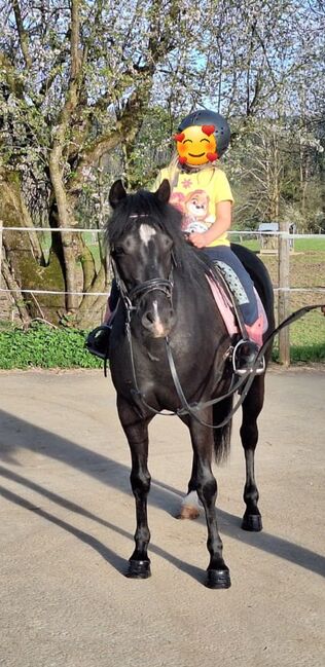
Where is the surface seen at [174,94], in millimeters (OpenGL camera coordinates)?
(172, 3493, -11914)

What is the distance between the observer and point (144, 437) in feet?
14.9

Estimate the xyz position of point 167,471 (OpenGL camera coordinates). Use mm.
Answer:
(37, -1097, -6508)

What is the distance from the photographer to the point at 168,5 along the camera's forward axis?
455 inches

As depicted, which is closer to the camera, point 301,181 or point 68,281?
point 68,281

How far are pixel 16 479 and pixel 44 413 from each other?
2.13 meters

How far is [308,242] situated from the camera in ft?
140

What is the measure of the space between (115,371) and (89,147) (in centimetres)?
818

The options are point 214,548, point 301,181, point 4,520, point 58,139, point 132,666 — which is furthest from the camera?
point 301,181

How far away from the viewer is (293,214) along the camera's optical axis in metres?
40.5

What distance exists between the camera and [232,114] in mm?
12422

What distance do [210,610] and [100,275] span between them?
29.5ft

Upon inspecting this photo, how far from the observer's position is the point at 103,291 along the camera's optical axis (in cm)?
1258

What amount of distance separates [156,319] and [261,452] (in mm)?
3617

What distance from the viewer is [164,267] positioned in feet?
13.1

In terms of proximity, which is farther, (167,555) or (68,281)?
(68,281)

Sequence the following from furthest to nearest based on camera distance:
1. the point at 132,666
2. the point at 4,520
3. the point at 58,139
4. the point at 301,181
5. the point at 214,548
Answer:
the point at 301,181 → the point at 58,139 → the point at 4,520 → the point at 214,548 → the point at 132,666

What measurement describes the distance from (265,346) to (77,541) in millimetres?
1643

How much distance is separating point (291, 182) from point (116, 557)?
1508 inches

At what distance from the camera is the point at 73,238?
1247 centimetres

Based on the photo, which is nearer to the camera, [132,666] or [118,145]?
[132,666]

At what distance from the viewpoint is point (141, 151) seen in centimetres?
1230

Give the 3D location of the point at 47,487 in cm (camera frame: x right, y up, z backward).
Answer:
(-86, -115, -611)
